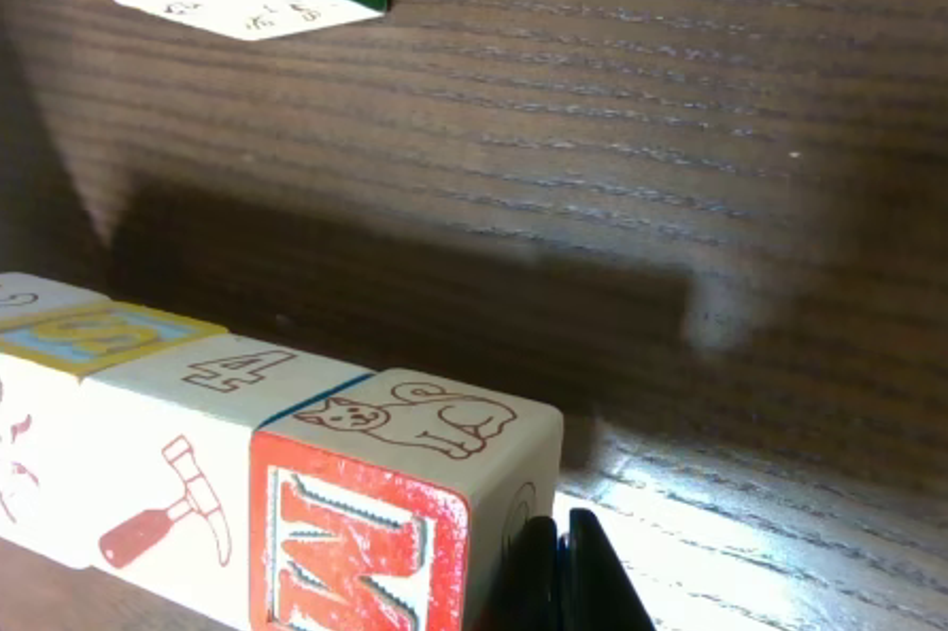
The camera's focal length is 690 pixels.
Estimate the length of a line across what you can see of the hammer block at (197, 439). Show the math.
Actual size ≈ 4.0 cm
Edge pixels: (131, 581), (245, 339)
Size in the image = √((245 - 131)² + (581 - 339)²) = 268 px
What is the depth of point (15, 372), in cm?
10.3
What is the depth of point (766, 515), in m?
0.11
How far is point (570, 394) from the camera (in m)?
0.12
